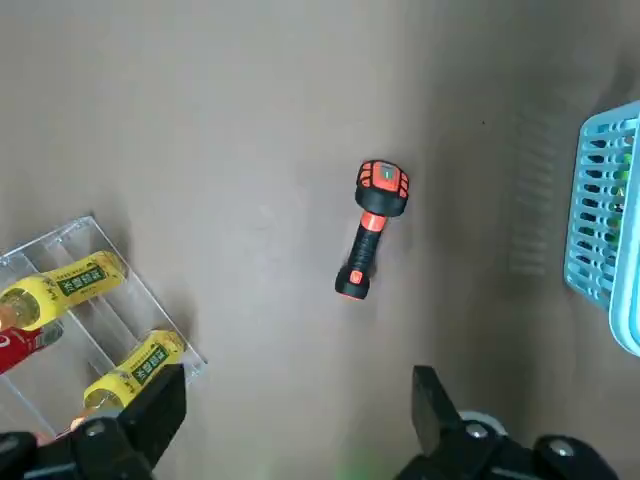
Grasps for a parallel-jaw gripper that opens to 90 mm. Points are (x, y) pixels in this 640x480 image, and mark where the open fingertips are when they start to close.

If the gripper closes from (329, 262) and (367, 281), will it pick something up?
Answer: No

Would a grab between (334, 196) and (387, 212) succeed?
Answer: No

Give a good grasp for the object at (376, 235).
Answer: [[350, 225], [387, 233]]

